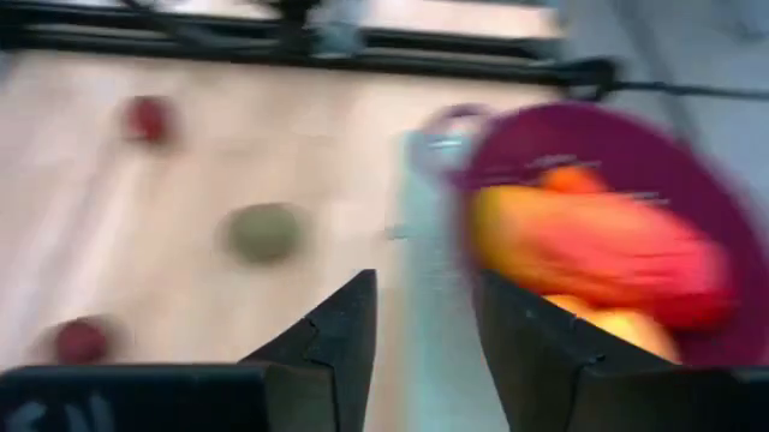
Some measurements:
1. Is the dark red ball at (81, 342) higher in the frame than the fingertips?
no
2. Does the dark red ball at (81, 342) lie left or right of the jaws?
left
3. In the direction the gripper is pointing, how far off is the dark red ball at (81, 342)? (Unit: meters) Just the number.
0.151
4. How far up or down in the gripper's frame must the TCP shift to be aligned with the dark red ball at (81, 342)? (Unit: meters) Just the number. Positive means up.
-0.143
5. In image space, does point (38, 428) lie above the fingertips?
no
